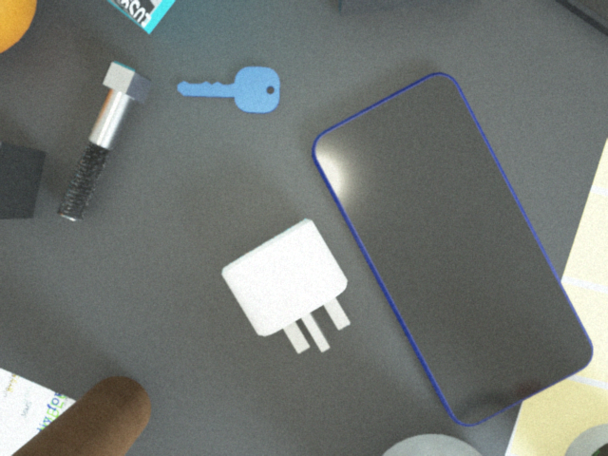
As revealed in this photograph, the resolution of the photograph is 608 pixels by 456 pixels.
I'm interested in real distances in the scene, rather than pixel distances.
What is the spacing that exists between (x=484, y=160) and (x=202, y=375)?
16.9 cm

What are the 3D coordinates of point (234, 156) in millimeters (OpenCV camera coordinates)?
(-34, -35, 237)

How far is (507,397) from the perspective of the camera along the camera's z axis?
23.2 centimetres

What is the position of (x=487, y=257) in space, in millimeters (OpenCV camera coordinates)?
(86, 14, 230)

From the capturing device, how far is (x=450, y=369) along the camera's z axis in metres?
0.232

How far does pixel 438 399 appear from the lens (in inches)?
9.47

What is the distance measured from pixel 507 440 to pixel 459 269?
0.294ft

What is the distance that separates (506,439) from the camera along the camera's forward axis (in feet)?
0.791

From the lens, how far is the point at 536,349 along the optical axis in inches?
9.10

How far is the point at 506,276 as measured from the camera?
0.755ft

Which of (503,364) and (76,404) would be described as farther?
(503,364)

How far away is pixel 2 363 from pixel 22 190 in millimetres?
87

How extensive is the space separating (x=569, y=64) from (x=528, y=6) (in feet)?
0.111

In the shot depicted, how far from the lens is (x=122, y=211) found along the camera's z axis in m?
0.238

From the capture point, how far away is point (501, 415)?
0.790ft

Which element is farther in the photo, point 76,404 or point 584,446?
point 584,446
